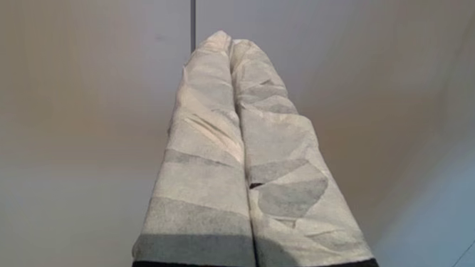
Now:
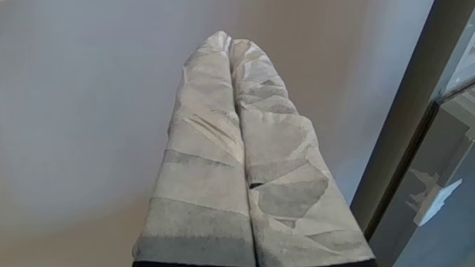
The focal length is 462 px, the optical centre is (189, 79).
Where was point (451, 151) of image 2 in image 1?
out of view
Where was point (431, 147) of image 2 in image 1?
out of view
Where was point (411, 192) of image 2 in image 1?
out of view
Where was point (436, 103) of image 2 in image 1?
out of view
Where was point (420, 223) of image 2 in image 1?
out of view
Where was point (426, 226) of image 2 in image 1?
out of view
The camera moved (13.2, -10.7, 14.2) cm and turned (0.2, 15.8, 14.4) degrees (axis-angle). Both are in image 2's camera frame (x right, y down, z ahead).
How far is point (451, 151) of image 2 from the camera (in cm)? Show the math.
Same point in image 1: out of view, so can't triangulate
Estimated depth ≈ 61.0 cm
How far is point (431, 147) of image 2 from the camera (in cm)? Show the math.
Same point in image 1: out of view, so can't triangulate
Estimated depth ≈ 64.5 cm
